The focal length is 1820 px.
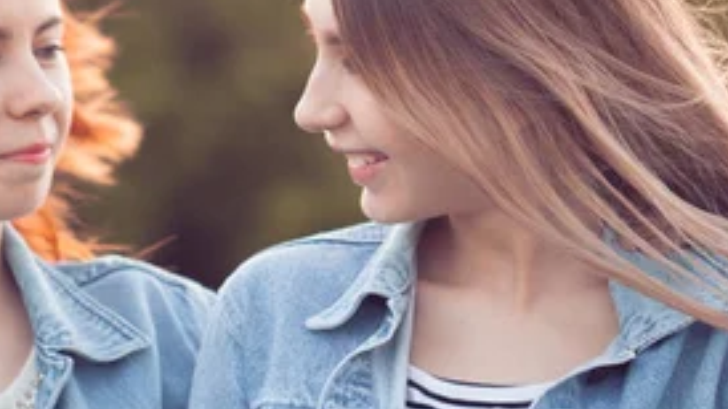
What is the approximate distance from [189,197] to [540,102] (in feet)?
31.0

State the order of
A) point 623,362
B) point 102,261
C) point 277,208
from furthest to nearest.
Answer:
point 277,208, point 102,261, point 623,362

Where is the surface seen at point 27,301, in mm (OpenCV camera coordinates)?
(-552, 160, 2978)

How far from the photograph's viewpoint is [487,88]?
2589mm

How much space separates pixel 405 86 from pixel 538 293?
39 cm

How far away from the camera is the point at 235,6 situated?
39.1ft

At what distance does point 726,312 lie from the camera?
8.50 ft

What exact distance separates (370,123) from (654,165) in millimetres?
418

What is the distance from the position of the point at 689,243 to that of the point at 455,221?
0.36 meters

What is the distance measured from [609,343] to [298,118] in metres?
0.56

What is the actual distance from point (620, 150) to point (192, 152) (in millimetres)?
9357

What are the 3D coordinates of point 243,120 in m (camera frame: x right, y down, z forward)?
(-0.79, -0.55, 11.85)

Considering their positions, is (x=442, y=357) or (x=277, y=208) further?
(x=277, y=208)

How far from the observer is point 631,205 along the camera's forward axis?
261cm

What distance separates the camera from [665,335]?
2.63m

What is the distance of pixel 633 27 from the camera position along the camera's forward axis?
8.67ft

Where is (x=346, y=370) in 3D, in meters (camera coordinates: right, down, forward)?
(-0.03, 0.24, 2.69)

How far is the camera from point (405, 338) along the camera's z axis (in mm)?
2701

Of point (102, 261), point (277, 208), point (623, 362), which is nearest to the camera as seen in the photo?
point (623, 362)

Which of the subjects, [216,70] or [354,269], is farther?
[216,70]

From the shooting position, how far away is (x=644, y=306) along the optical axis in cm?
265

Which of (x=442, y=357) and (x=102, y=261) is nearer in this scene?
(x=442, y=357)

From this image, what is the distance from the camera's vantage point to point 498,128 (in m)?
2.60
